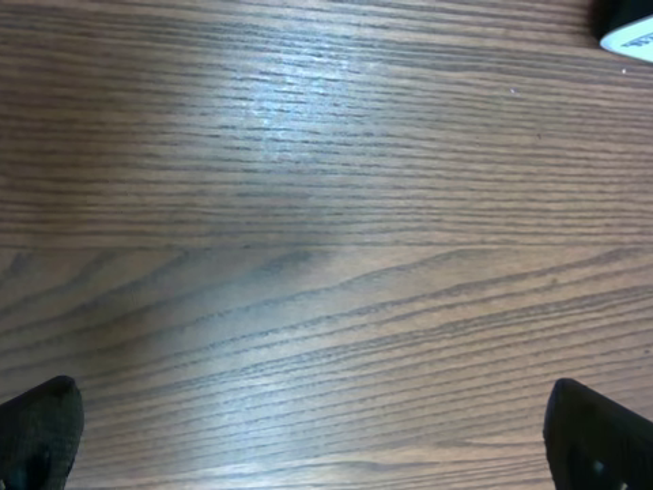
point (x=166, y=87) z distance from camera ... 167 mm
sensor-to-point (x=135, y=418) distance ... 207 mm
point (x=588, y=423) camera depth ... 79 mm
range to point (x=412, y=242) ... 215 mm
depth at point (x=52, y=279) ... 178 mm
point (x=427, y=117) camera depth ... 197 mm
